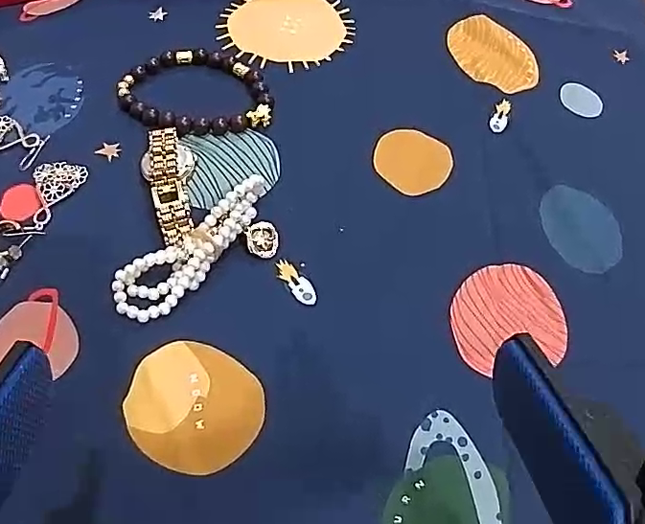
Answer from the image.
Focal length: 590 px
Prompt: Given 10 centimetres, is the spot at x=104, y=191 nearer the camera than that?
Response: No.

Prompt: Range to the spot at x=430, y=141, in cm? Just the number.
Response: 25.6

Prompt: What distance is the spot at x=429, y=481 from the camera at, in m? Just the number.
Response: 0.182

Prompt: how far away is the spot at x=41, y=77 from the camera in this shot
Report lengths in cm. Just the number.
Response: 26.5

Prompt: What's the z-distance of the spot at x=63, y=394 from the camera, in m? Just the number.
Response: 0.188

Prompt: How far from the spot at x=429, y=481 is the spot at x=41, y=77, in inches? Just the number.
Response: 10.0

